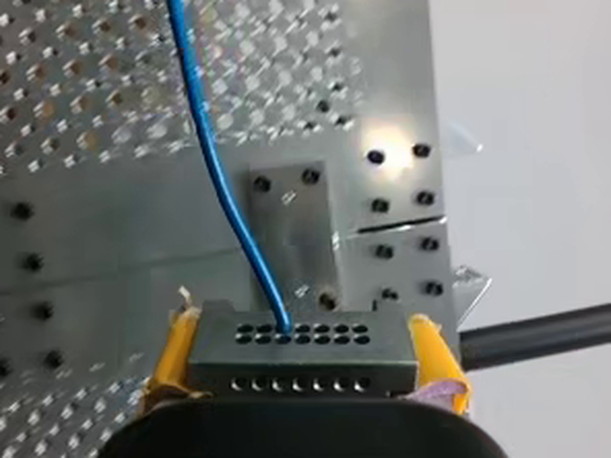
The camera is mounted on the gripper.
I want the one farther from the camera, point (455, 97) or point (34, 143). Tell me briefly.

I'd go with point (455, 97).

Checking: how far is point (455, 97) from point (157, 341)? Roughly is fine. Tell me briefly.

approx 249 mm

From where this photo was taken, how far away is point (455, 147)? Roughly is fine. Tell me briefly.

Maybe 414 mm.

Point (104, 360) is how far from the camera? Roughly is fine. Tell me briefly.

It's 378 mm away.

